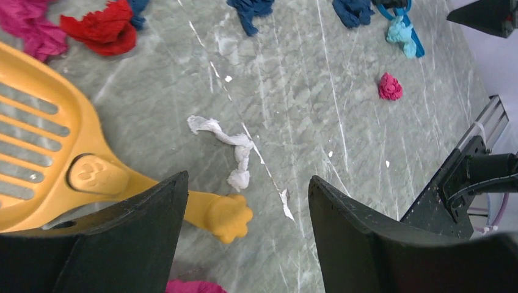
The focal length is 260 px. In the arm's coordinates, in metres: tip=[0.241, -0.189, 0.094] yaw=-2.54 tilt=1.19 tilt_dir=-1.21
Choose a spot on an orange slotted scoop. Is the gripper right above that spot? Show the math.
Orange slotted scoop: pixel (87, 177)
Spot straight below the gripper: (200, 189)
Offset right in the picture ≈ -0.080 m
Offset up in the picture ≈ -0.001 m
Picture right, in the arm's axes = (cos(yaw), sin(yaw)) = (cos(-2.54), sin(-2.54)) = (-0.824, -0.566)
Picture up, in the arm's axes = (-sin(yaw), cos(yaw)) = (0.566, -0.824)
Move = offset right × picture right + offset up × picture up = -0.080 × (-0.824, -0.566) + (-0.001) × (0.566, -0.824) = (0.065, 0.046) m
Goal = tip + move = (0.241, -0.189) + (0.065, 0.046) = (0.306, -0.143) m
Length of the move = √(0.065² + 0.046²) = 0.080 m
Lined up (within 0.02 m)? 0.080 ≥ 0.02, so no
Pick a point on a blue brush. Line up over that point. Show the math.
Blue brush: pixel (400, 12)
Spot straight below the gripper: (200, 189)
Offset right in the picture ≈ 0.297 m
Offset up in the picture ≈ 0.288 m
Picture right, in the arm's axes = (cos(yaw), sin(yaw)) = (cos(-2.54), sin(-2.54)) = (-0.824, -0.566)
Picture up, in the arm's axes = (-sin(yaw), cos(yaw)) = (0.566, -0.824)
Move = offset right × picture right + offset up × picture up = 0.297 × (-0.824, -0.566) + 0.288 × (0.566, -0.824) = (-0.082, -0.405) m
Goal = tip + move = (0.241, -0.189) + (-0.082, -0.405) = (0.159, -0.594) m
Length of the move = √((-0.082)² + (-0.405)²) = 0.413 m
Lined up to begin with (within 0.02 m)? 0.413 ≥ 0.02, so no
